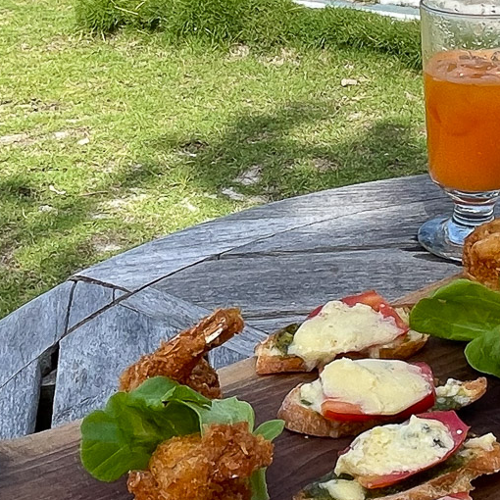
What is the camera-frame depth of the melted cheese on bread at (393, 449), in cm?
53.6
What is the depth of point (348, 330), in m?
0.631
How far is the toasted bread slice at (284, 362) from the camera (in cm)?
63.3
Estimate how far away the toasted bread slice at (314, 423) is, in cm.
58.2
